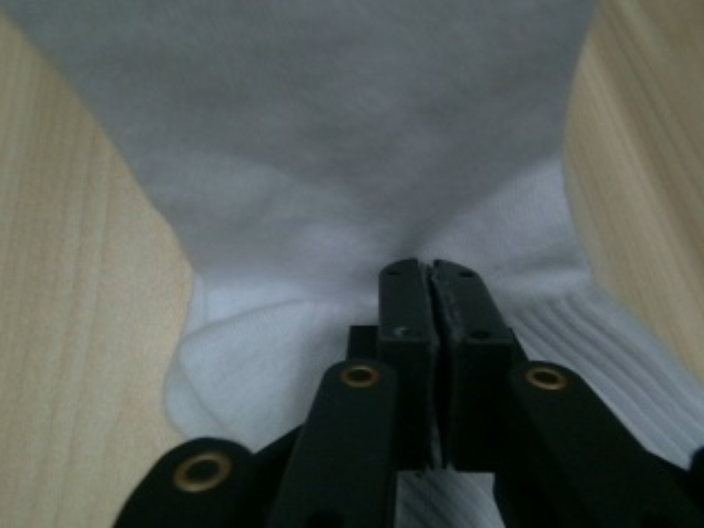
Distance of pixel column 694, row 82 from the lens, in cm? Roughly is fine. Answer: 15 centimetres
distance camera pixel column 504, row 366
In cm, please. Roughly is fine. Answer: 7 centimetres
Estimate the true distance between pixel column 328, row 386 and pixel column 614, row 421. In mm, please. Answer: 35 millimetres
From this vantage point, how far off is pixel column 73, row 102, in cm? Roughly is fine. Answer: 14 centimetres
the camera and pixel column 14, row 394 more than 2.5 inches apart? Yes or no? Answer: yes
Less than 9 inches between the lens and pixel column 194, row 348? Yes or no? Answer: yes
